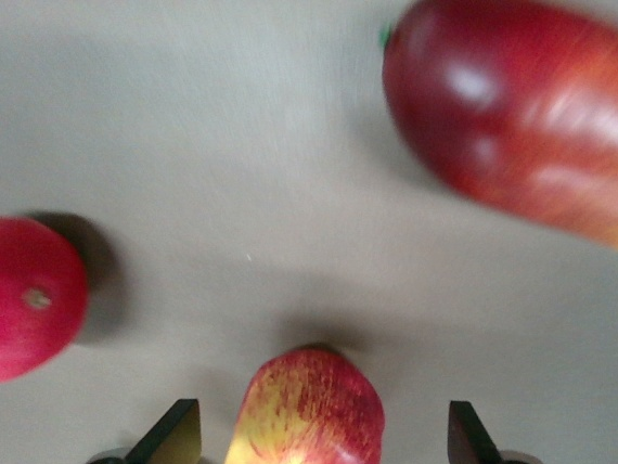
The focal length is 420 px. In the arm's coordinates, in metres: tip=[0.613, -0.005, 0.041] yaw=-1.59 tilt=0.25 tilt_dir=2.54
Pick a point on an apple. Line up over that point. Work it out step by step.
Apple: at (309, 440)
Where the gripper would land: (324, 423)
Error right in the picture ≈ -0.004 m
Error up in the picture ≈ -0.001 m
Picture right, in the arm's axes = (cos(yaw), sin(yaw)) = (cos(-1.59), sin(-1.59)) = (-0.019, -1.000)
Picture up, in the arm's axes = (-sin(yaw), cos(yaw)) = (1.000, -0.019)
Move = error right * picture right + error up * picture up = -0.004 * (-0.019, -1.000) + (-0.001) * (1.000, -0.019) = (-0.001, 0.004) m
New position = tip + move = (0.613, -0.005) + (-0.001, 0.004) = (0.612, -0.001) m
Distance to move = sqrt((-0.001)^2 + 0.004^2) = 0.004 m
Lined up already (within 0.02 m)? 0.004 < 0.02, so yes
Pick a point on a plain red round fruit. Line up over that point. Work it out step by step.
Plain red round fruit: at (31, 299)
Where the gripper would land: (324, 423)
Error right in the picture ≈ -0.122 m
Error up in the picture ≈ 0.046 m
Picture right, in the arm's axes = (cos(yaw), sin(yaw)) = (cos(-1.59), sin(-1.59)) = (-0.019, -1.000)
Picture up, in the arm's axes = (-sin(yaw), cos(yaw)) = (1.000, -0.019)
Move = error right * picture right + error up * picture up = -0.122 * (-0.019, -1.000) + 0.046 * (1.000, -0.019) = (0.048, 0.121) m
New position = tip + move = (0.613, -0.005) + (0.048, 0.121) = (0.661, 0.116) m
Distance to move = sqrt(0.048^2 + 0.121^2) = 0.130 m
Lined up already (within 0.02 m)? 0.130 >= 0.02, so no
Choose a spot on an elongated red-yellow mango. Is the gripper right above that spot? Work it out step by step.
Elongated red-yellow mango: at (543, 118)
Where the gripper would land: (324, 423)
Error right in the picture ≈ 0.068 m
Error up in the picture ≈ 0.111 m
Picture right, in the arm's axes = (cos(yaw), sin(yaw)) = (cos(-1.59), sin(-1.59)) = (-0.019, -1.000)
Picture up, in the arm's axes = (-sin(yaw), cos(yaw)) = (1.000, -0.019)
Move = error right * picture right + error up * picture up = 0.068 * (-0.019, -1.000) + 0.111 * (1.000, -0.019) = (0.110, -0.070) m
New position = tip + move = (0.613, -0.005) + (0.110, -0.070) = (0.723, -0.075) m
Distance to move = sqrt(0.110^2 + (-0.070)^2) = 0.130 m
Lined up (within 0.02 m)? 0.130 >= 0.02, so no
